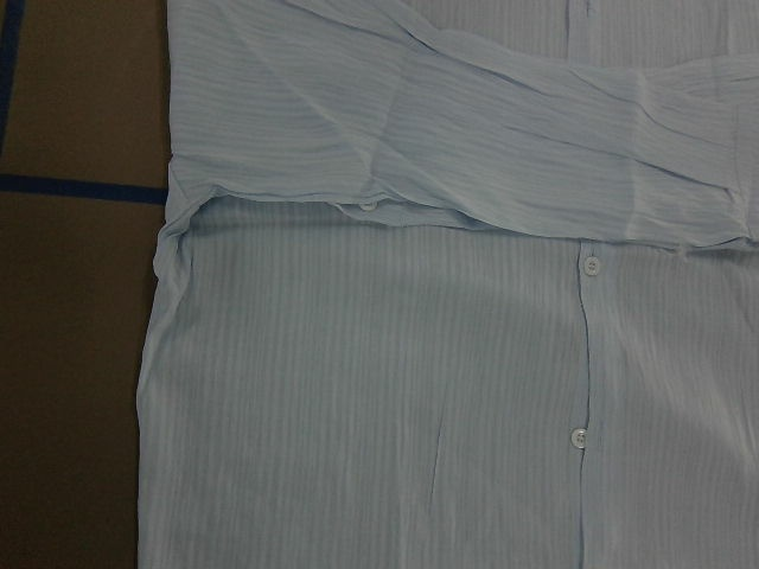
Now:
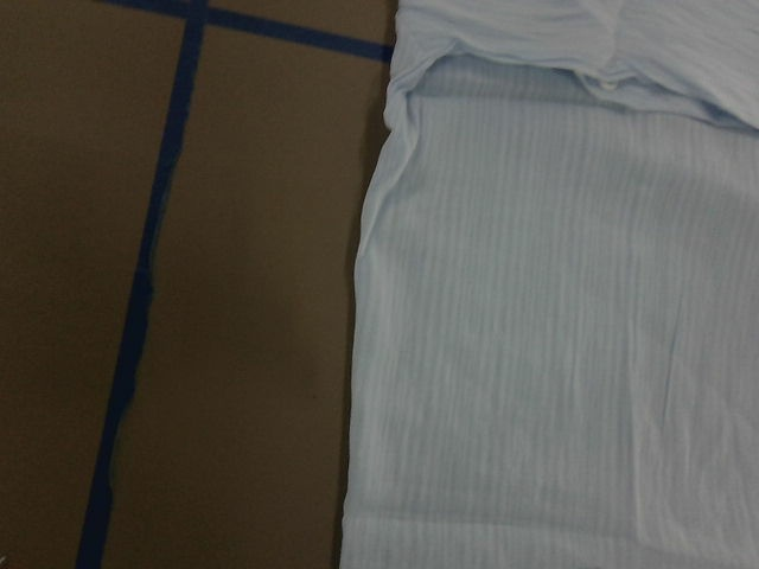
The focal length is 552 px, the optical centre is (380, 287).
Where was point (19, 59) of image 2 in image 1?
out of view
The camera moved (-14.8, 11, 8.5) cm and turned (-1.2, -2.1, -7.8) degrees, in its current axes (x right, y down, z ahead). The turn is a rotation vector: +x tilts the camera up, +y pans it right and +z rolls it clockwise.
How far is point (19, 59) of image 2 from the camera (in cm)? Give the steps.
Same point in image 1: out of view, so can't triangulate
Depth ≈ 22.5 cm
